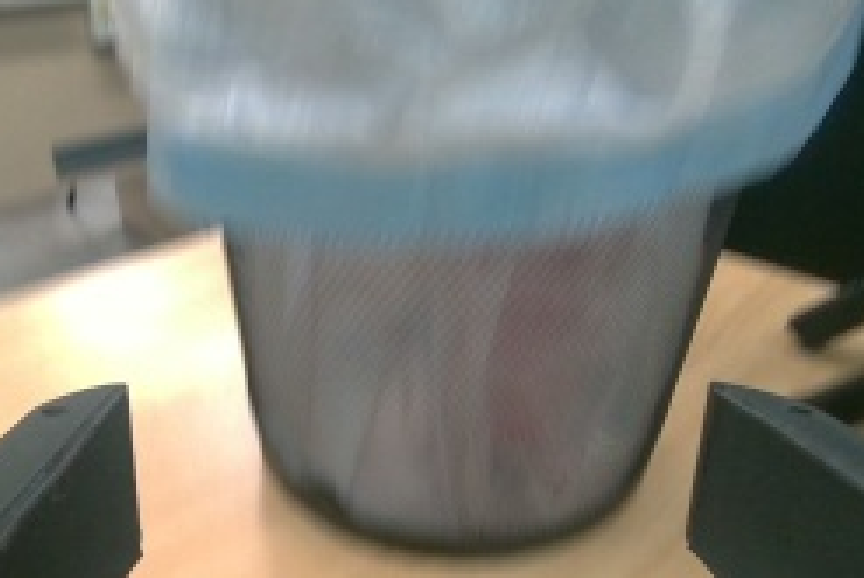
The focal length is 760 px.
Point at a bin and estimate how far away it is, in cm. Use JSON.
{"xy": [470, 387], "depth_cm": 25.9}
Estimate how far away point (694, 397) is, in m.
0.41
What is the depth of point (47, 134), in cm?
149.0
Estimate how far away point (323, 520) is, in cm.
33.2
